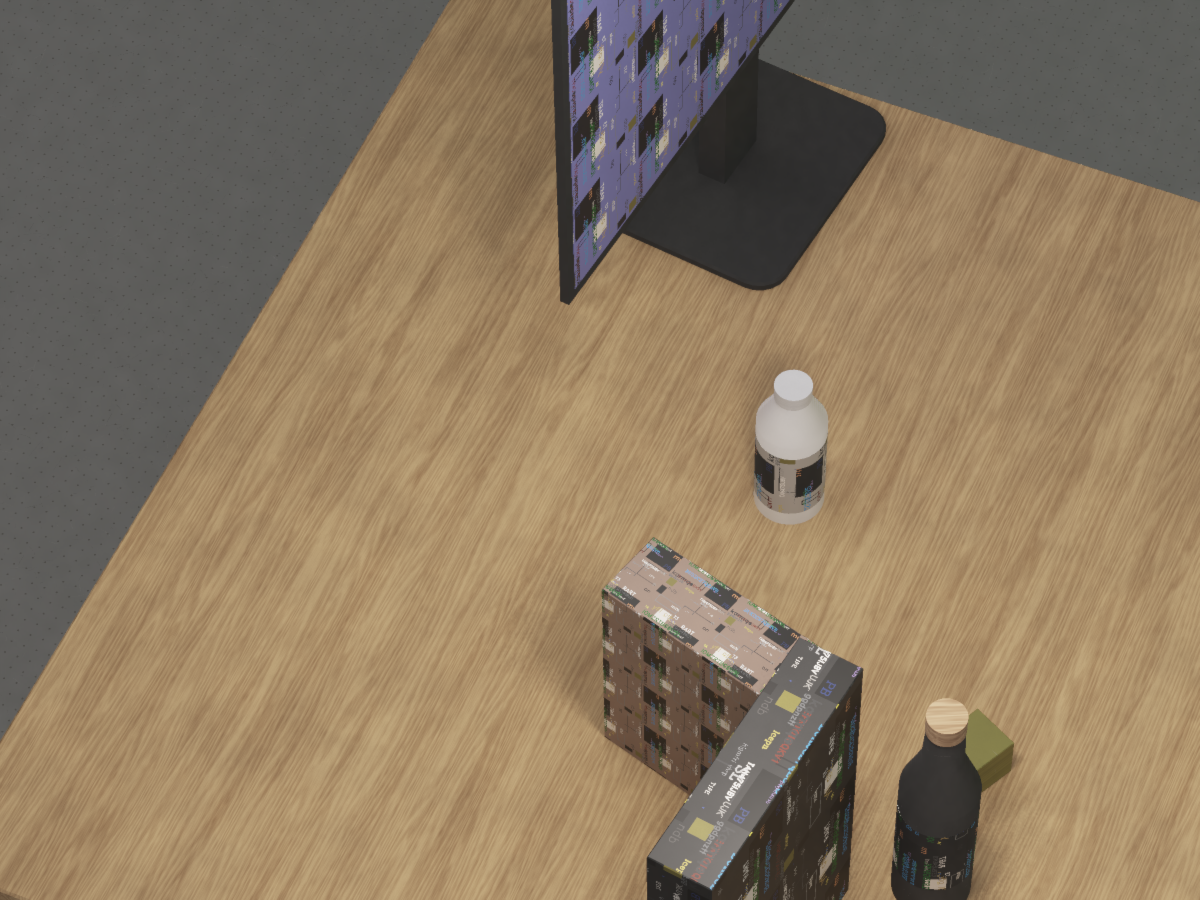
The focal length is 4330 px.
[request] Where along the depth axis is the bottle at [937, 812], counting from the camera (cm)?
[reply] ~310 centimeters
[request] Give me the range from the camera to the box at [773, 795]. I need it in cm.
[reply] ~293 centimeters
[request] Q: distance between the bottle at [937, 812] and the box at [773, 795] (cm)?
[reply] ~22 centimeters
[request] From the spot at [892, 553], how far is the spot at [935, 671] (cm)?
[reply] ~12 centimeters
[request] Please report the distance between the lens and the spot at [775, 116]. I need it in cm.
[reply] ~367 centimeters
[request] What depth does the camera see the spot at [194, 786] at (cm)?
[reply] ~329 centimeters
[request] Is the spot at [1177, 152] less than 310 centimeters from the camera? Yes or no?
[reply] No
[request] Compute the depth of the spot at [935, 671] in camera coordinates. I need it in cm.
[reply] ~335 centimeters
